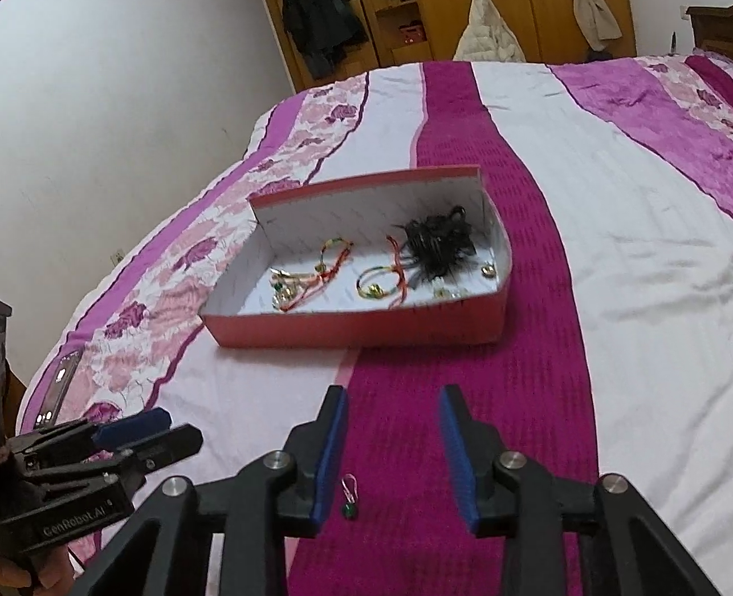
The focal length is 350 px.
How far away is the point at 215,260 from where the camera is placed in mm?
475

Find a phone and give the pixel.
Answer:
(56,389)

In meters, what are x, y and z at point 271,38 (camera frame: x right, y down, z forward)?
(-0.924, -2.397, 2.498)

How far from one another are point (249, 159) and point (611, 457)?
3.830 feet

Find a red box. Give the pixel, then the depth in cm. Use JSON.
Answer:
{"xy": [357, 329], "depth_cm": 26.7}

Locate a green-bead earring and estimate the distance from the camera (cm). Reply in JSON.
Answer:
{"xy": [348, 498], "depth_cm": 18.9}

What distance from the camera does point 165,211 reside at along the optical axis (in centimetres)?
173.2

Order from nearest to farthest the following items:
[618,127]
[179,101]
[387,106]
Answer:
[618,127], [387,106], [179,101]

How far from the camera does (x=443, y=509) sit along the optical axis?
170 mm

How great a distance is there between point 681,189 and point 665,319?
0.297 m

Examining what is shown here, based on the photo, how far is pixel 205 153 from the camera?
6.512 ft

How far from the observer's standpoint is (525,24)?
1689 millimetres

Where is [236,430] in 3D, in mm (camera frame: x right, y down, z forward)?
(-106, 105, 252)

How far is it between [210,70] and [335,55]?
3.826ft

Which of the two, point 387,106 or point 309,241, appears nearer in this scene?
point 309,241

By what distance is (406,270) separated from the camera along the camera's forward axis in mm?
348

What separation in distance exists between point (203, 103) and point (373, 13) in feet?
5.269

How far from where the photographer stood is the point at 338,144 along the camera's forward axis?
2.695 ft

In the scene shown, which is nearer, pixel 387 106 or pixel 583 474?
pixel 583 474

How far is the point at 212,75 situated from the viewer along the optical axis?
6.355 feet
